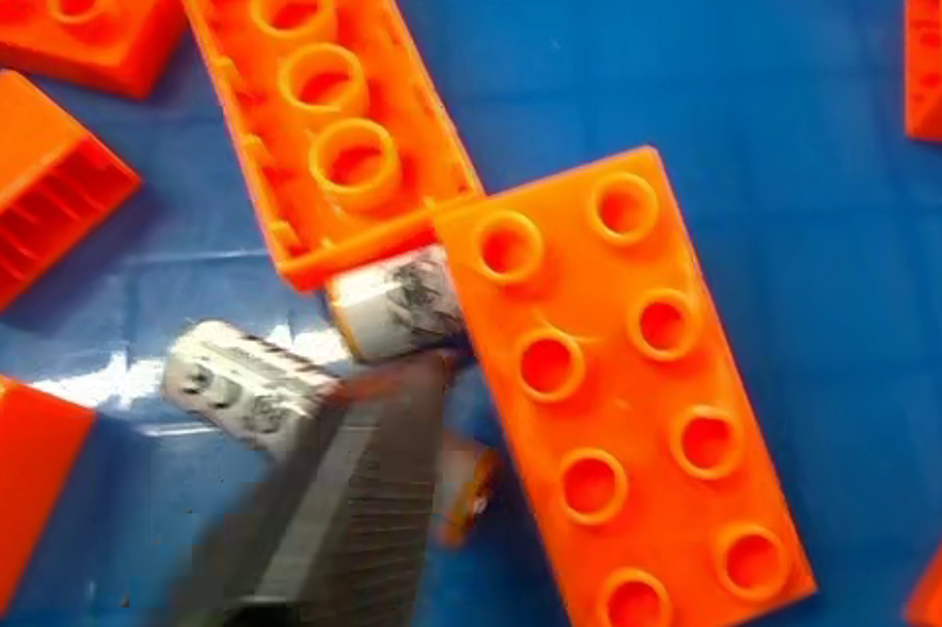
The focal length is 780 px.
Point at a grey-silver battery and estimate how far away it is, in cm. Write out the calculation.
Location: (253, 388)
Edges: (221, 427), (268, 341)
Size in the image = √((268 − 221)² + (427 − 341)²) = 98 px
True size ≈ 1.3 cm
Depth = focal length × true size ÷ size in the image = 780 × 1.3 ÷ 98 = 10.3 cm
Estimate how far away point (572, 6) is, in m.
0.141
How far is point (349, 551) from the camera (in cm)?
6.7
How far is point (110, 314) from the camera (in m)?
0.122
